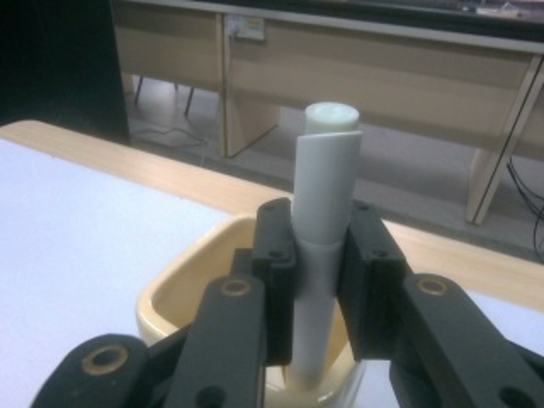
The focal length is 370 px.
Question: Tell me how far it is between the cream cup near 174,306 and the white marker near 325,211.
Answer: Roughly 10cm.

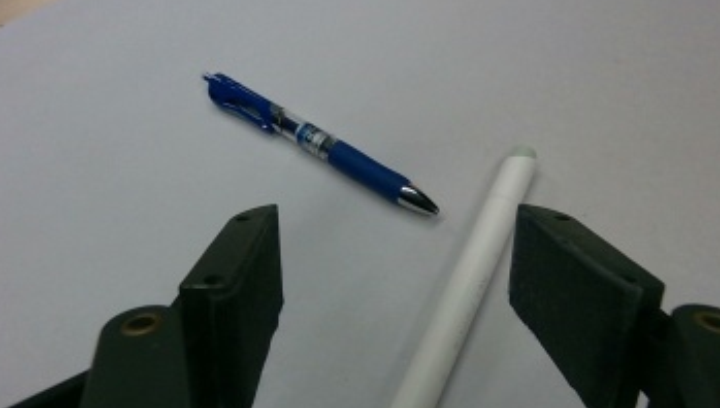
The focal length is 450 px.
Question: Tell me how far it is between the white pen near 461,299 and the blue pen near 322,145.
Answer: Roughly 9cm.

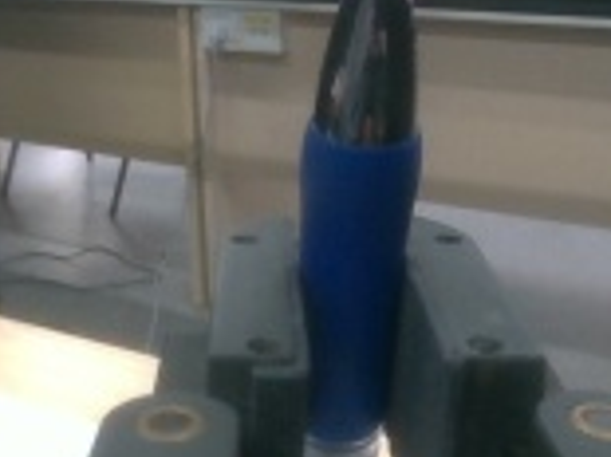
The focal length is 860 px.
Question: Tell me how far it is between the spot at 124,5 and the blue pen near 356,230.
Answer: Roughly 171cm.

